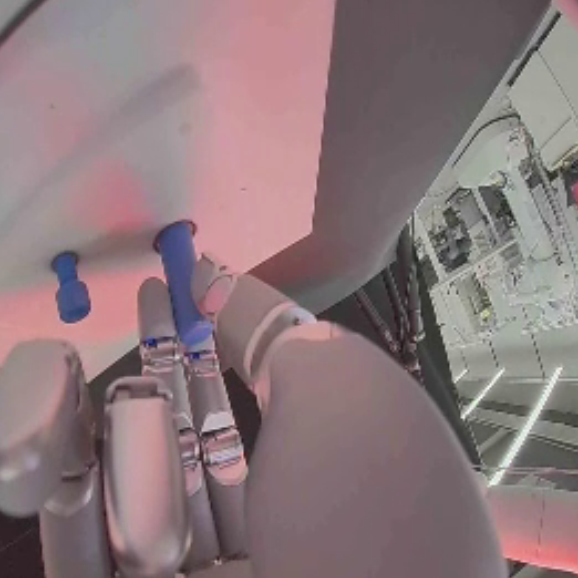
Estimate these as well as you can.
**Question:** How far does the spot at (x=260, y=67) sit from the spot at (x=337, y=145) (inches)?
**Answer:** 3.0

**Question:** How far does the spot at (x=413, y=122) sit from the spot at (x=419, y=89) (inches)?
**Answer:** 1.1

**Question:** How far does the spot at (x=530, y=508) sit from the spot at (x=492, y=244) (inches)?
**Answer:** 130.3

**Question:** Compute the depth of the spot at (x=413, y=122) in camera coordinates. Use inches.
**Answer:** 7.0

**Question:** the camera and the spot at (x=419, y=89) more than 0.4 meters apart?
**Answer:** No.

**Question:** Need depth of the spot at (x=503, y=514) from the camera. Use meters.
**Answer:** 0.315

